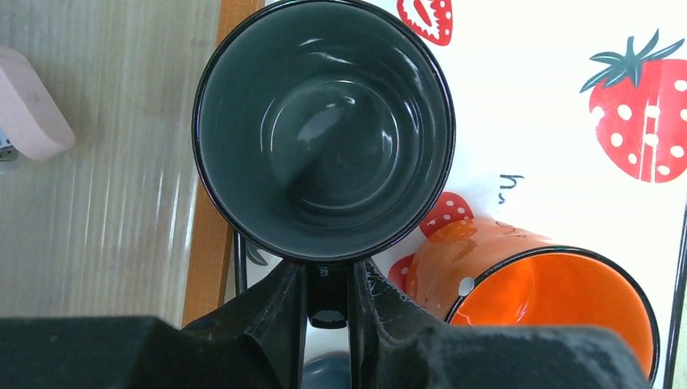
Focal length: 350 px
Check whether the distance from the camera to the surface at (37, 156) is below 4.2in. No.
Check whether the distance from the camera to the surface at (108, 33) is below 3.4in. No.
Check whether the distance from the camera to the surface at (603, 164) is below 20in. Yes.
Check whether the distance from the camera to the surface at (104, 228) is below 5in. No.
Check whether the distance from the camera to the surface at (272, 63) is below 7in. Yes.
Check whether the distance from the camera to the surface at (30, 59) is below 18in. Yes.
